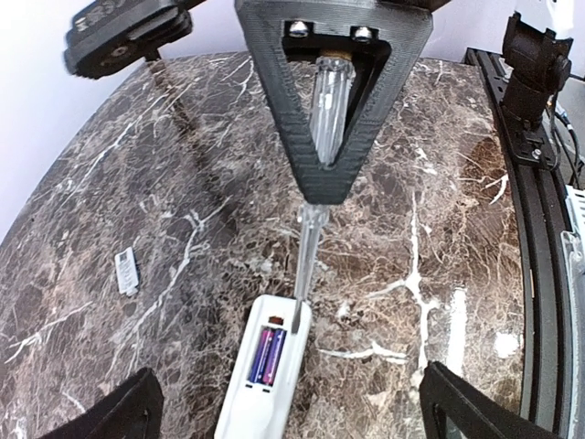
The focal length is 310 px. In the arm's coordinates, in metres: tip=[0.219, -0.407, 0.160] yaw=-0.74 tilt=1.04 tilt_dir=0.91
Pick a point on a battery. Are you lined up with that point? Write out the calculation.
Battery: at (277, 345)
Where the gripper would land if lowered straight down: (315, 402)
Gap right in the picture ≈ -0.027 m
Gap up in the picture ≈ 0.044 m
Picture right, in the arm's axes = (cos(yaw), sin(yaw)) = (cos(-0.74), sin(-0.74)) = (0.738, -0.674)
Picture up, in the arm's axes = (-sin(yaw), cos(yaw)) = (0.674, 0.738)
Move = gap right × picture right + gap up × picture up = -0.027 × (0.738, -0.674) + 0.044 × (0.674, 0.738) = (0.010, 0.051) m
New position = tip + move = (0.219, -0.407) + (0.010, 0.051) = (0.229, -0.356) m
Length of the move = √(0.010² + 0.051²) = 0.052 m
Lined up (within 0.02 m)? 0.052 ≥ 0.02, so no
